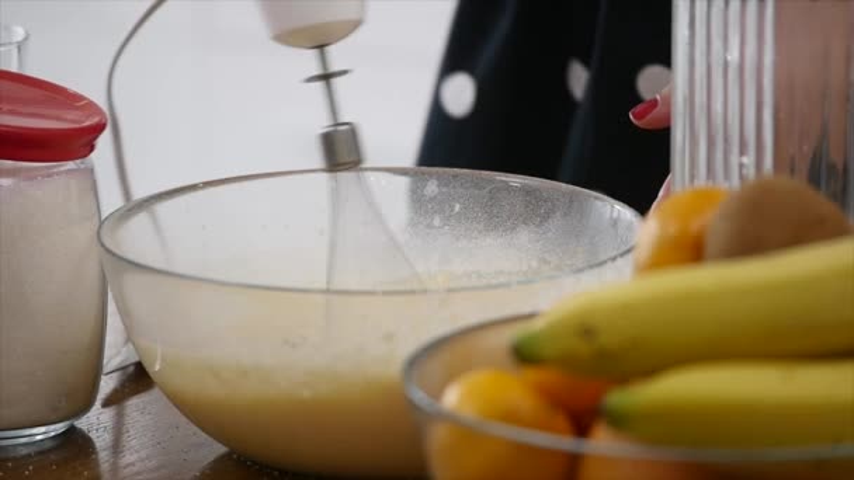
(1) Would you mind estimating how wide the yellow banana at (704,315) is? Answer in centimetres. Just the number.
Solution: 3.4
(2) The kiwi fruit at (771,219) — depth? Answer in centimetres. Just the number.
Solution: 77.7
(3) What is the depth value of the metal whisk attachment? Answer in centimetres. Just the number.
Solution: 105.8
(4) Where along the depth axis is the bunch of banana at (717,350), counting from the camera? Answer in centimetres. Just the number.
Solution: 73.3
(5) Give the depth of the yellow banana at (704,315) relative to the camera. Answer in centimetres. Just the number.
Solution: 73.2
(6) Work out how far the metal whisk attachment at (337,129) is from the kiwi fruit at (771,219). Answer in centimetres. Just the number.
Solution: 33.7
